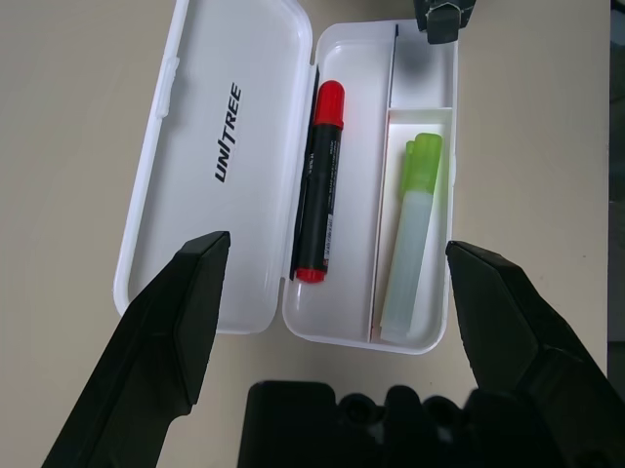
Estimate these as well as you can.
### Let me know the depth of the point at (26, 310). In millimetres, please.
That's 254 millimetres.

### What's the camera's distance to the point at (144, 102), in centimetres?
Roughly 27.6 centimetres from the viewpoint.

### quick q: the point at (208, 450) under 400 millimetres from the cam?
Yes.

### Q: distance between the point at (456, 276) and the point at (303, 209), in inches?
My estimate is 4.8 inches.

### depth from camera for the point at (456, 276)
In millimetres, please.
About 113 millimetres.

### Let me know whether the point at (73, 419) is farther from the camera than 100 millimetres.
No.

